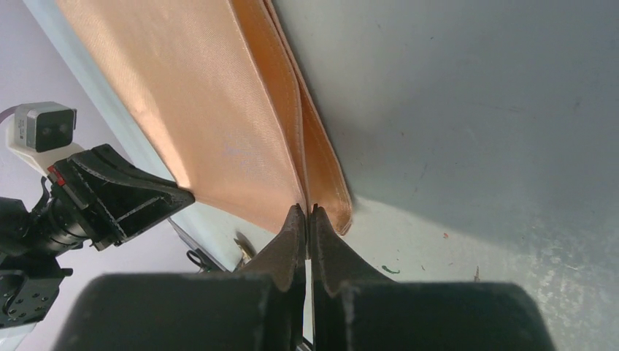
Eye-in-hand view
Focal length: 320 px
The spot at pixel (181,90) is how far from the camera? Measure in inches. 7.9 in
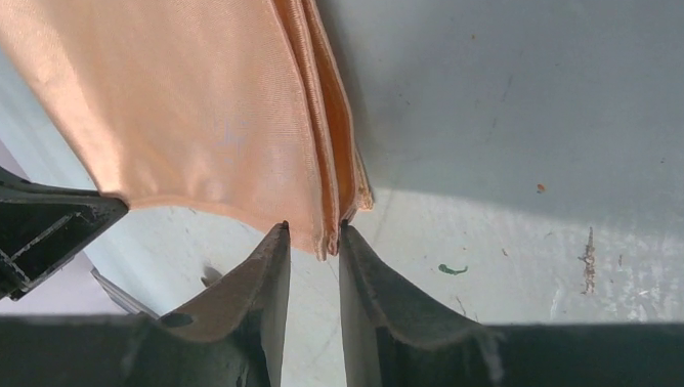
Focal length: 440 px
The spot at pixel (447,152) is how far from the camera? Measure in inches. 5.0 in
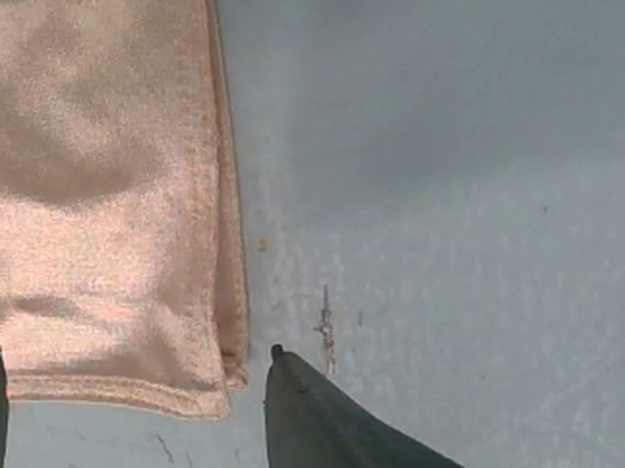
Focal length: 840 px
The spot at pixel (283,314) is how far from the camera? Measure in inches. 7.0 in
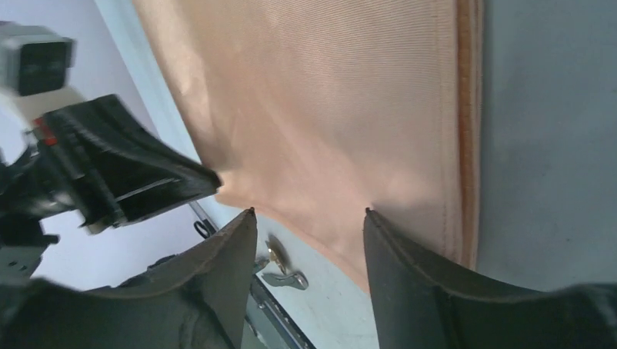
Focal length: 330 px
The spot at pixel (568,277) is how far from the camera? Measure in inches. 3.3 in
